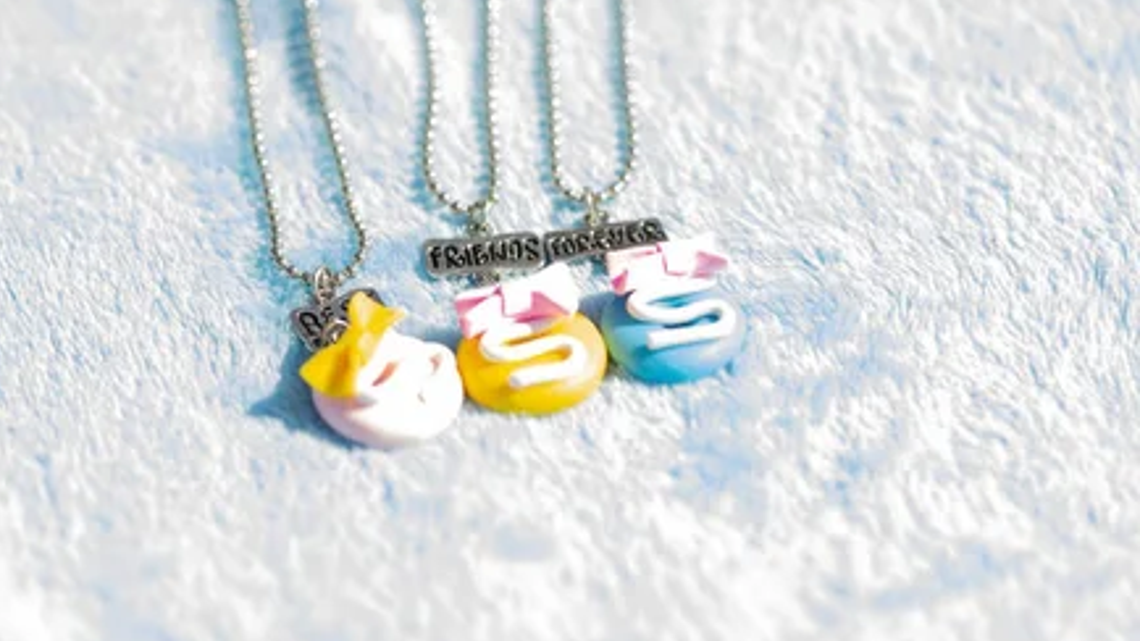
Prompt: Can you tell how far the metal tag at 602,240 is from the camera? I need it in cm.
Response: 33.2

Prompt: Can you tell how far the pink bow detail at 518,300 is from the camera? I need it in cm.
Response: 32.2

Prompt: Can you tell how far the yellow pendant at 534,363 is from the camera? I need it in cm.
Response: 31.6

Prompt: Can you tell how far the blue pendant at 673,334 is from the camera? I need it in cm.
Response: 31.7

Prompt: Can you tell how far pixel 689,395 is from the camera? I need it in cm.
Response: 32.0

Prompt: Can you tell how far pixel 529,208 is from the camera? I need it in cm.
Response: 34.2

